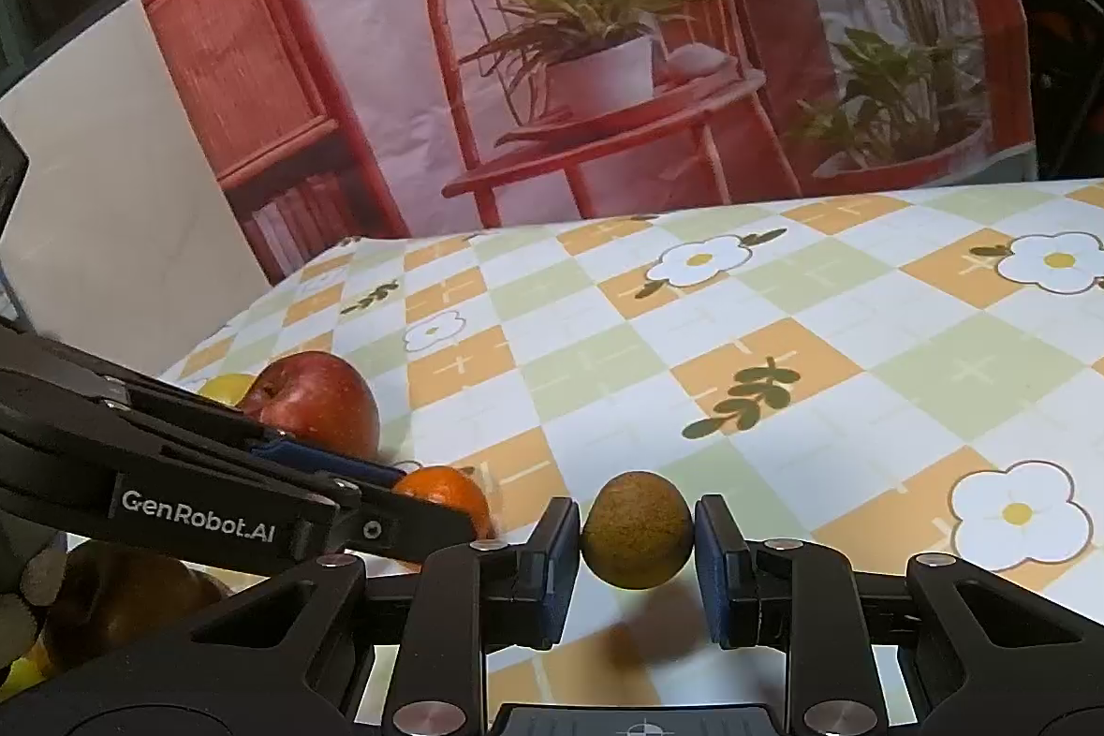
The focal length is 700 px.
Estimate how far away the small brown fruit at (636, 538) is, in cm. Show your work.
Physical size ≈ 2.5 cm
Edges: (614, 584), (666, 480)
Apparent size = √((666 - 614)² + (584 - 480)²) = 116 px
Depth = focal length · physical size / apparent size = 700 · 2.5 / 116 = 15.1 cm
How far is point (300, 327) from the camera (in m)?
0.484
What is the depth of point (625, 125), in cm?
89.9
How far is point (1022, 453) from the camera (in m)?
0.178
